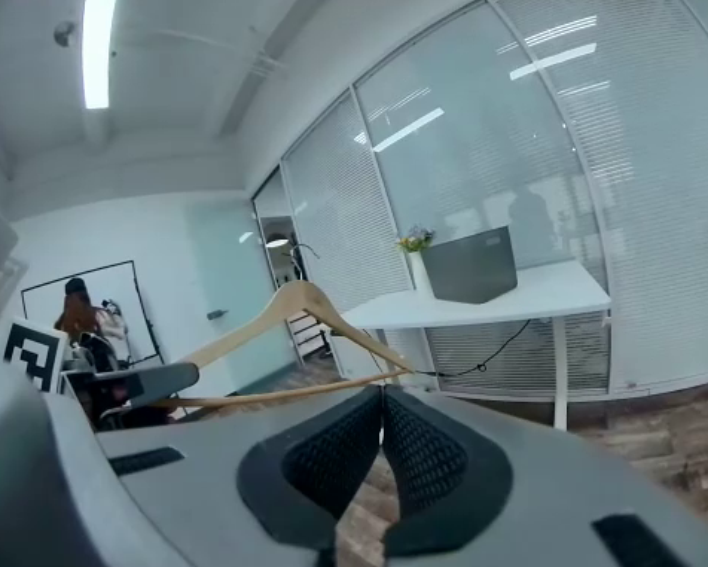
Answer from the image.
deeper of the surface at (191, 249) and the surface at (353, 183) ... surface at (191, 249)
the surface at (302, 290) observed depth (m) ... 0.34
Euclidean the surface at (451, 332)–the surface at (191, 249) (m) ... 2.74
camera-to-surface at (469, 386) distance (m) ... 1.31
